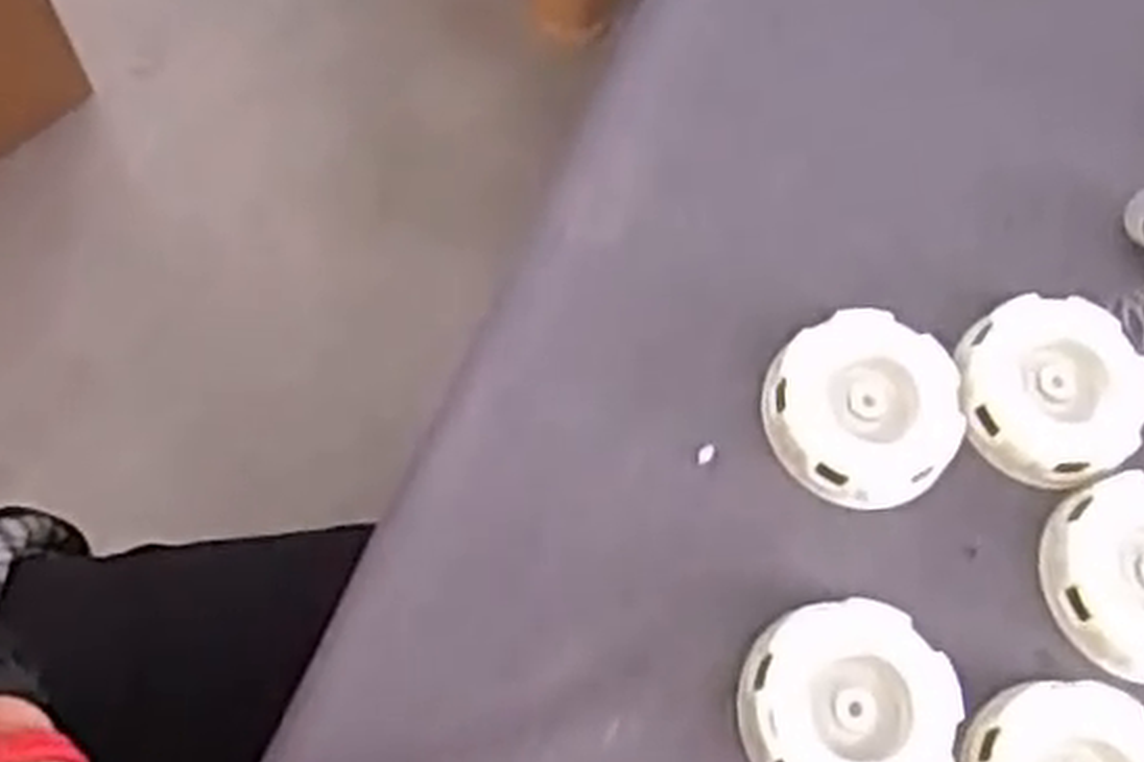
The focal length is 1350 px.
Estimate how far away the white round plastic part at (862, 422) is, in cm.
44.8
